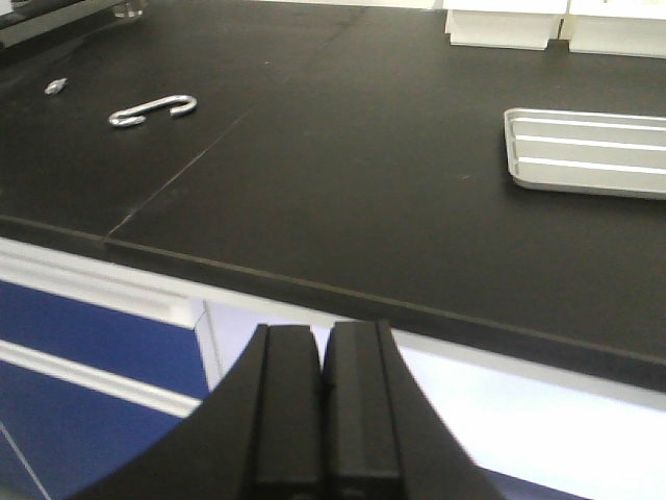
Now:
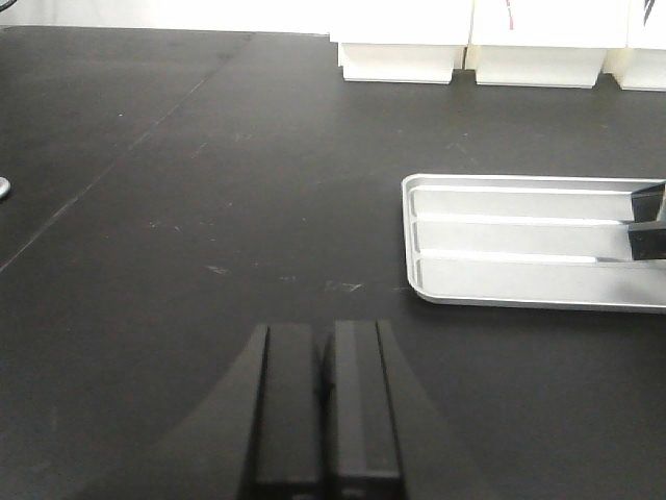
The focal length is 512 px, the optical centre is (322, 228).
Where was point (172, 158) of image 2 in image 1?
[313, 93]
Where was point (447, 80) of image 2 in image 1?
[543, 47]
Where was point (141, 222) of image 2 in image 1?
[297, 130]
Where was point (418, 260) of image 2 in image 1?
[517, 164]
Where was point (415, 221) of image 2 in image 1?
[514, 140]
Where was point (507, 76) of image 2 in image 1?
[598, 45]
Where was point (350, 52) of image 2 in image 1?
[458, 19]
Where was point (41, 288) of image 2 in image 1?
[236, 162]
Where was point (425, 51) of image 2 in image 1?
[526, 20]
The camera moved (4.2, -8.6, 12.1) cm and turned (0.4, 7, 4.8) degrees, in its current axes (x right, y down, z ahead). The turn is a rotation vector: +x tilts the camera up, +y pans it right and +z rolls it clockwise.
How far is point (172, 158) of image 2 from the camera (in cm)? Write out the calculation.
In image 1: (313, 93)
Lens distortion: small
With the camera's turn undone = (313, 93) rotated by (-0.4, -7, -4.8) degrees = (239, 99)
Shift in x = 239 - 172 = 67 px
Pixels from centre = 239 - 322 = -83 px
Depth = (focal length * move right - pixels from centre * move ahead) / shift = (512 * 4.2 - (-83) * 12.1) / 67 = (2150.4 - (-1004.3)) / 67 = 3154.7 / 67 = 47.1 cm
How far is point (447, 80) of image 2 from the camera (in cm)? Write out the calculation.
In image 1: (543, 47)
Lens distortion: small
With the camera's turn undone = (543, 47) rotated by (-0.4, -7, -4.8) degrees = (457, 44)
Shift in y = 44 - 80 = -36 px
Pixels from centre = 44 - 228 = -184 px
Depth = (focal length * move down - pixels from centre * move ahead) / shift = (512 * (-8.6) - (-184) * 12.1) / (-36) = (-4403.2 - (-2226.4)) / (-36) = -2176.8 / (-36) = 60.5 cm
